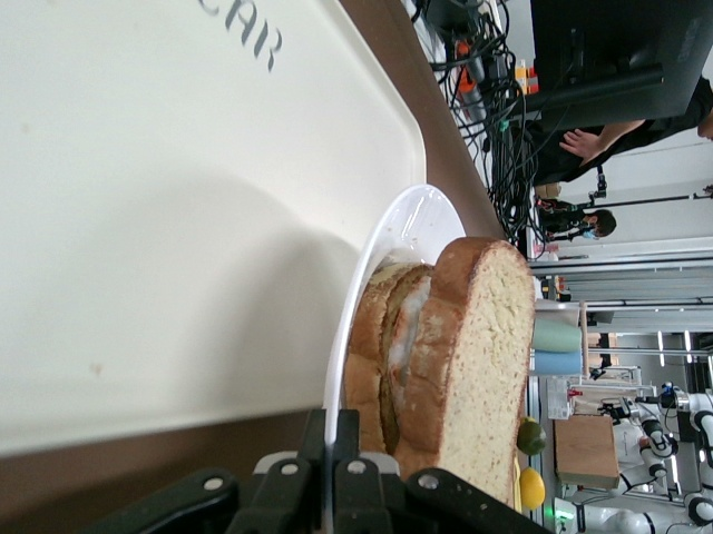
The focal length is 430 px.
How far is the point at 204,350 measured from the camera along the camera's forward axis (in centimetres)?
18.1

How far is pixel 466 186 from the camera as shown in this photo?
69.2 cm

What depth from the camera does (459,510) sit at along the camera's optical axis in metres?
0.098

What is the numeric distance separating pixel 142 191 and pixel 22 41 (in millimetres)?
54

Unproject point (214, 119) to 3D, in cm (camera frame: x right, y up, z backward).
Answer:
(-6.6, 6.9, -19.6)

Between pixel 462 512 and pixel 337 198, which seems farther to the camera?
pixel 337 198

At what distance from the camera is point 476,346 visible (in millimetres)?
184

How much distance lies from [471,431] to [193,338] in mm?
125

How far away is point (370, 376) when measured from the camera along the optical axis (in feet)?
0.610

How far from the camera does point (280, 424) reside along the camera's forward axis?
0.225 meters

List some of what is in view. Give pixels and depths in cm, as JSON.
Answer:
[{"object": "plate", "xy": [389, 239], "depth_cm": 21.6}]

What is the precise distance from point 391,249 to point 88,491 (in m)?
0.156

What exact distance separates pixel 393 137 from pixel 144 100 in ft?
0.879

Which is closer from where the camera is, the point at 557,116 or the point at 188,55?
the point at 188,55

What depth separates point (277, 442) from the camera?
8.80 inches

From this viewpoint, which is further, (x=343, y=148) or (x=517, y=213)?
(x=517, y=213)

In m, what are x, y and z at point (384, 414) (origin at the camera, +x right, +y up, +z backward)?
(0.010, -0.060, -0.183)

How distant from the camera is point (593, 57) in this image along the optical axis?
33.87 inches
